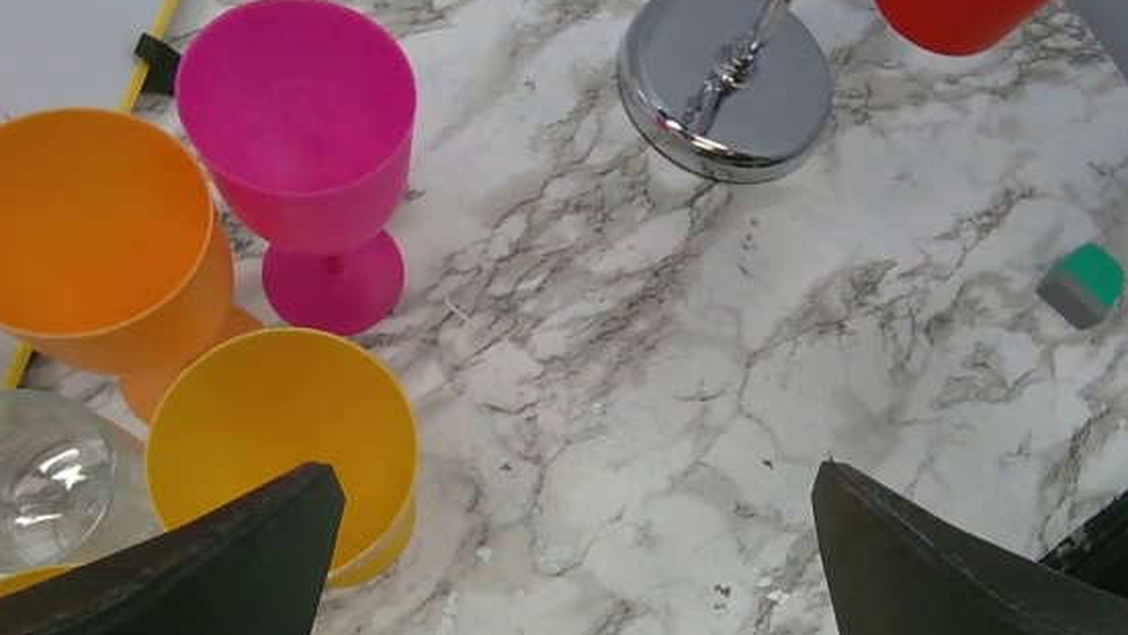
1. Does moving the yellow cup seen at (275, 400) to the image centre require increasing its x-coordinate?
yes
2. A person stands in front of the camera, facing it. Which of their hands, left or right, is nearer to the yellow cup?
right
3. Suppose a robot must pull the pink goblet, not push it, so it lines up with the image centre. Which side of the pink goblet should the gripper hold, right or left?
right
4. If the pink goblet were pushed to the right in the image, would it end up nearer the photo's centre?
yes
